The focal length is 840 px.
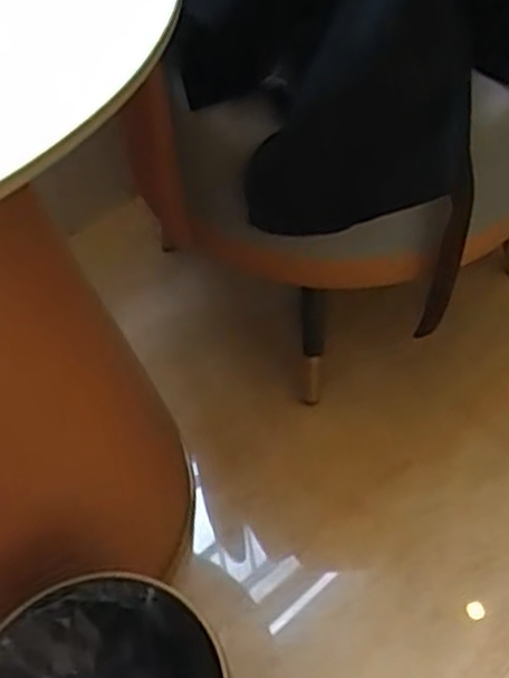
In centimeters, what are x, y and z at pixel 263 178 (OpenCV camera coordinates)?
(1.0, -16.7, 85.8)

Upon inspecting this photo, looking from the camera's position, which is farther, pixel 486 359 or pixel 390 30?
pixel 486 359

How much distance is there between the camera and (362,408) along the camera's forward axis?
44.61 inches

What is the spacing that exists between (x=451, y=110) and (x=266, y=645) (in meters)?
0.600

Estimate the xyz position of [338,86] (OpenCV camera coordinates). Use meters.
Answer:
(0.079, -0.238, 0.772)

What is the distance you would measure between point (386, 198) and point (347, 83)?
0.119 metres

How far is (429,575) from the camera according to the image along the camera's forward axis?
3.253 feet

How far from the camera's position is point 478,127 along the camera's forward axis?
0.830 meters

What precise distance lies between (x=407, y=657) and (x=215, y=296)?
0.474 m

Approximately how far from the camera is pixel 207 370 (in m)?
1.156

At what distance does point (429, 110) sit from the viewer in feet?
2.475

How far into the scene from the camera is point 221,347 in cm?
112.1

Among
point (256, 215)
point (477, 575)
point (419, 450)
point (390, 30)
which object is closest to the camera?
point (390, 30)

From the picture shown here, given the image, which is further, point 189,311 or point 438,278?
point 189,311

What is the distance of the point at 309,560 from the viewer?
3.302 ft

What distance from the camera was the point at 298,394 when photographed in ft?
3.699

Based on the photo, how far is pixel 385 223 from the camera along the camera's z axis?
854mm

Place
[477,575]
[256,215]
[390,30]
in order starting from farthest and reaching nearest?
[477,575] > [256,215] > [390,30]

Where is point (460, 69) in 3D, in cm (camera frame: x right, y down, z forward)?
(19.0, -24.8, 75.0)

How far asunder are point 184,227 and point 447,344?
0.423 meters

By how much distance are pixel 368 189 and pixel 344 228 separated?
6.1 cm

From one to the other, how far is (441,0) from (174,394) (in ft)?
2.177

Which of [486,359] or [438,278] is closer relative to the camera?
[438,278]
